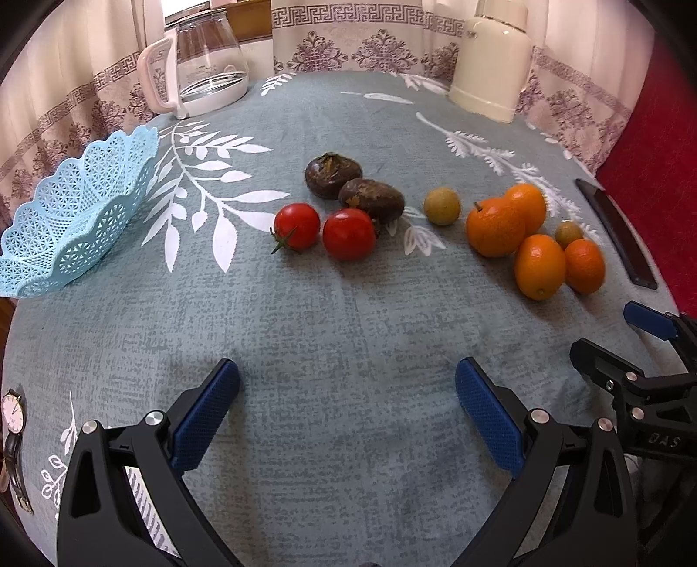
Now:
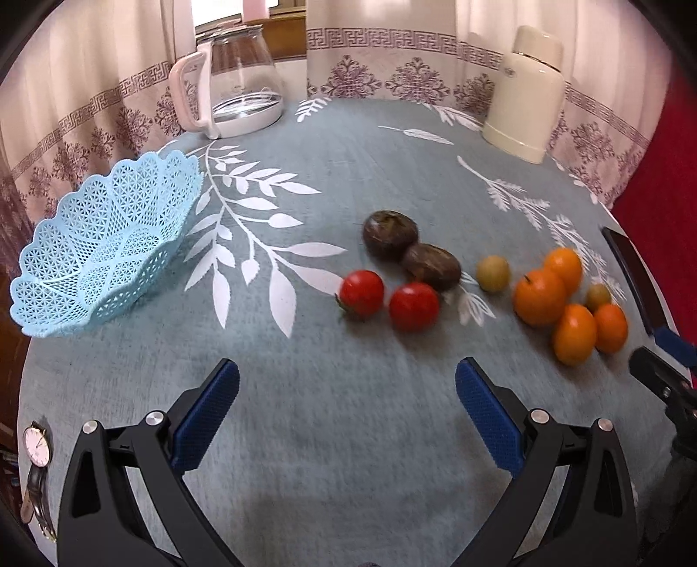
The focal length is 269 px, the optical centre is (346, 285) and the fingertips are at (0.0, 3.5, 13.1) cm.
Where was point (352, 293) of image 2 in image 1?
[284, 224]
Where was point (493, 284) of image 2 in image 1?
[440, 214]
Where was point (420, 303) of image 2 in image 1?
[353, 230]
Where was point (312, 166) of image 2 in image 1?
[268, 130]
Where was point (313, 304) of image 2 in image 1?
[253, 242]
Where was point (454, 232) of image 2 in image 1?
[405, 175]
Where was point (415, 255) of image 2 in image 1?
[350, 186]
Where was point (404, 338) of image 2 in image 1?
[341, 267]
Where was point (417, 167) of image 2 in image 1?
[373, 123]
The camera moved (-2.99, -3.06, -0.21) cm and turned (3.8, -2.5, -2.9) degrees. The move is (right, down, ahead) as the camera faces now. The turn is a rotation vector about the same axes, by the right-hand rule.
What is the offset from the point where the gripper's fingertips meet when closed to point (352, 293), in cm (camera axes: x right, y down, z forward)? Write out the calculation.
In image 1: (284, 224)
Lens distortion: small
With the camera's turn undone = (284, 224) rotated by (-3.8, 2.5, 2.9) degrees = (300, 240)
Disparity in y = 240 - 293 = -53 px
Pixels from centre = 240 - 285 = -45 px
Depth = (focal length * move down - pixels from centre * move ahead) / disparity = (269 * (-3.06) - (-45) * (-0.21)) / (-53) = (-823.14 - 9.45) / (-53) = -832.59 / (-53) = 15.7 cm
Right of the camera = (x - centre x) * depth / focal length = (352 - 346) * 15.7 / 269 = 0.4 cm
Down from the camera = (y - centre y) * depth / focal length = (293 - 285) * 15.7 / 269 = 0.5 cm
From the fingertips = (right, down, depth) - fingertips = (0.4, 0.5, 15.7) - (0.0, 3.5, 13.1) = (0.4, -3.0, 2.6) cm
Between the fingers? no
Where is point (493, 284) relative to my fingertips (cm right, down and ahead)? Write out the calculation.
In image 1: (440, 214)
Lens distortion: too large to triangulate
Estimated depth ≈ 16.2 cm
Right of the camera ≈ 10.0 cm
Down from the camera ≈ -0.1 cm
From the fingertips = (right, down, depth) - fingertips = (10.0, -0.1, 16.2) - (0.0, 3.5, 13.1) = (10.0, -3.6, 3.1) cm
Between the fingers? no
